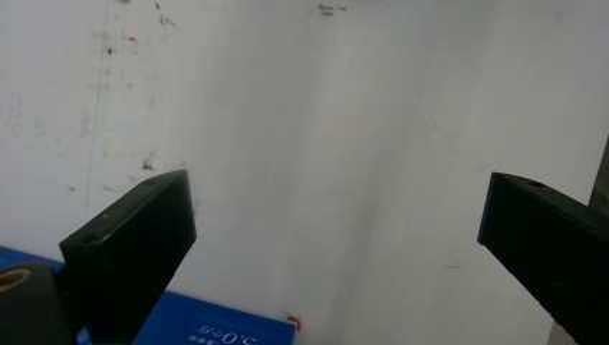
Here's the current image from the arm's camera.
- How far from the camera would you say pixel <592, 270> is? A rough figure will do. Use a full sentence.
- From the viewpoint of this photo, pixel <592, 270> is 59 mm away.
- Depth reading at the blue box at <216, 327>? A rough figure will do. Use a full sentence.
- Measured from the camera, the blue box at <216, 327> is 177 mm away.
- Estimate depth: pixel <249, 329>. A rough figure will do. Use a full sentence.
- Pixel <249, 329> appears at a camera distance of 179 mm.
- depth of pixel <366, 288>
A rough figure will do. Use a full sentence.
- In this image, the depth of pixel <366, 288> is roughly 188 mm.
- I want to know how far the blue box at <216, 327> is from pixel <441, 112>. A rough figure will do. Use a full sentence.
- Pixel <441, 112> lies at a distance from the blue box at <216, 327> of about 176 mm.
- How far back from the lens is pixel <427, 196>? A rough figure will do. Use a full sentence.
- The depth at pixel <427, 196> is 179 mm.
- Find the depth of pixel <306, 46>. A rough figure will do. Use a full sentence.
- The camera sees pixel <306, 46> at a depth of 180 mm.
